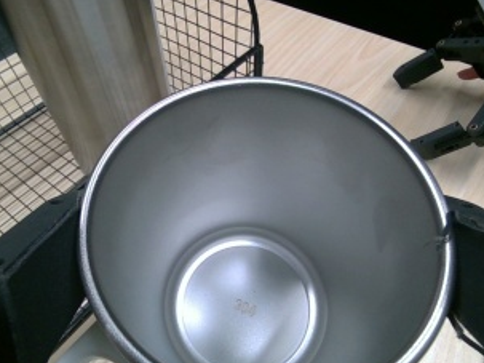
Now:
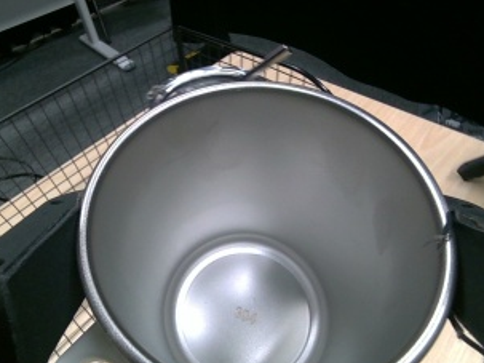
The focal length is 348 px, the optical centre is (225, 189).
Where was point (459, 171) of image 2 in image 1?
[395, 76]
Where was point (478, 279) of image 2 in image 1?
on the gripper
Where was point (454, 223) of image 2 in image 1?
on the gripper
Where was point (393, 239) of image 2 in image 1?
moved
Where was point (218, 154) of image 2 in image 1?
moved
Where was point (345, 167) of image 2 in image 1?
moved
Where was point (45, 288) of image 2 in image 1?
on the gripper
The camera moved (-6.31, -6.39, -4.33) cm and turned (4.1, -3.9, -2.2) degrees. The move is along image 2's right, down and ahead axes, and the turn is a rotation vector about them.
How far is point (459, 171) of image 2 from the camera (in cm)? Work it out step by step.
Same point in image 1: (395, 76)
Lens distortion: small
Without the rotation = (395, 76) rotated by (-4.1, 3.9, 2.2) degrees = (425, 106)
Shift in y = 106 - 171 = -65 px
Pixels from centre = 106 - 189 = -83 px
Depth = (focal length · move down - pixels from centre · move ahead) / shift = (348 · (-6.39) - (-83) · (-4.33)) / (-65) = (-2223.72 - 359.39) / (-65) = -2583.11 / (-65) = 39.7 cm
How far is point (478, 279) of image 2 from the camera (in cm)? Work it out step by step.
Same point in image 1: it moves with the camera, so can't triangulate
Estimated depth ≈ 7.2 cm
